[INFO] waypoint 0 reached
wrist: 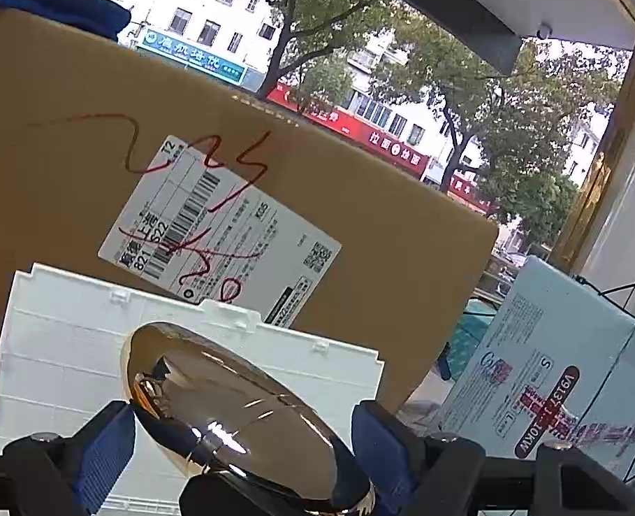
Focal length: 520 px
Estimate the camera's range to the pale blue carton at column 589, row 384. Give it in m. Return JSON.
{"result_m": 0.502}
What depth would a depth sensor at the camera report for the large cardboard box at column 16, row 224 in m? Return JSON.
{"result_m": 0.237}
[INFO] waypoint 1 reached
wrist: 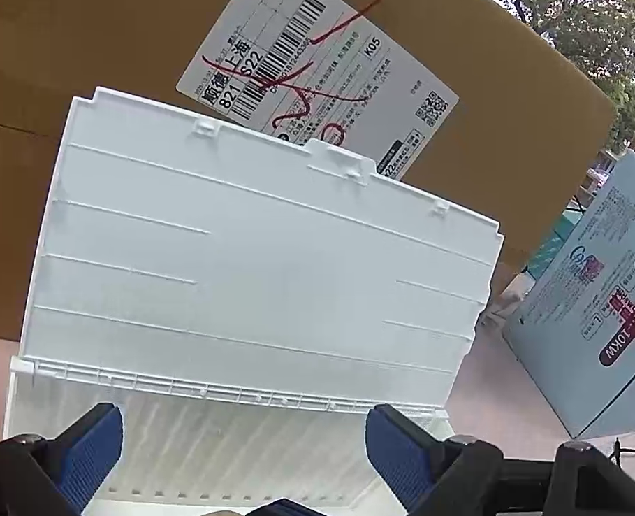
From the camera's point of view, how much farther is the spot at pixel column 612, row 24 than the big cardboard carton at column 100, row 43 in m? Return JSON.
{"result_m": 3.100}
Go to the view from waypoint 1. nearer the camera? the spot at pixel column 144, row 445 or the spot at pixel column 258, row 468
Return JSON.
{"result": "spot at pixel column 144, row 445"}
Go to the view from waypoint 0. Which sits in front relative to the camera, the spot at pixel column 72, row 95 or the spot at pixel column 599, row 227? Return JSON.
{"result": "spot at pixel column 72, row 95"}
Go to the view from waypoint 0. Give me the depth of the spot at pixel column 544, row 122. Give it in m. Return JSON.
{"result_m": 3.843}
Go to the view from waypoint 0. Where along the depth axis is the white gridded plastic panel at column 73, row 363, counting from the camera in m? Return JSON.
{"result_m": 0.207}
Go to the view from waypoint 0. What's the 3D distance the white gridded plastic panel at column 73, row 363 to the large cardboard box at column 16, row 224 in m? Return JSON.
{"result_m": 0.086}
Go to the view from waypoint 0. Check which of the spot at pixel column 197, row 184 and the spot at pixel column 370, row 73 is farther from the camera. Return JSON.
{"result": "spot at pixel column 370, row 73"}
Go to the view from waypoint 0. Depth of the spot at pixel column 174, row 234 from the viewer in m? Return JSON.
{"result_m": 0.281}
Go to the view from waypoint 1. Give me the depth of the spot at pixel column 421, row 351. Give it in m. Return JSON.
{"result_m": 0.252}
